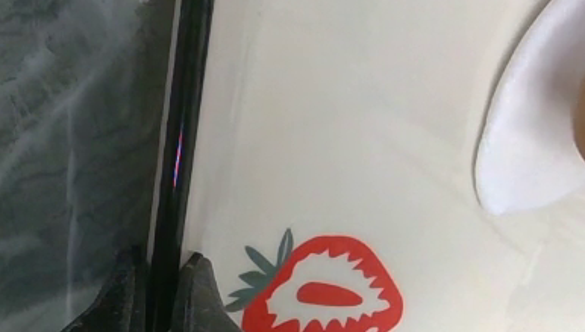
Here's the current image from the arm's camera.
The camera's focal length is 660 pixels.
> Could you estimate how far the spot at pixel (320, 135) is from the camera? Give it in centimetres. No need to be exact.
~16cm.
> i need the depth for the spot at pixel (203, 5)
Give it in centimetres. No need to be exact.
~13cm.
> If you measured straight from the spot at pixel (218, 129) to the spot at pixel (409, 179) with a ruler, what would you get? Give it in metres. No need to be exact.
~0.06m.
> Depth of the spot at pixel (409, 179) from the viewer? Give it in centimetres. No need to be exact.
~19cm.
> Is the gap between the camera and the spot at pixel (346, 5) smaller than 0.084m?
Nope.
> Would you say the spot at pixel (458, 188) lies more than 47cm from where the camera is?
Nope.
